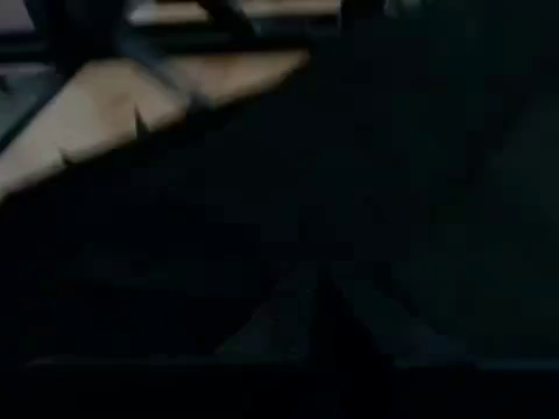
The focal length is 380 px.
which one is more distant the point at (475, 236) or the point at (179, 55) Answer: the point at (179, 55)
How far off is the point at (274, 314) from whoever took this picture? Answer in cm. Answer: approx. 7.1 cm
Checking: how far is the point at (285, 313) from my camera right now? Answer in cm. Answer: approx. 7.1 cm
